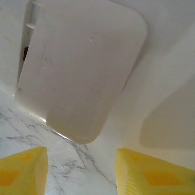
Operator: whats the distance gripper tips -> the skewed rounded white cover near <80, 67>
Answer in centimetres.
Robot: 4 centimetres.
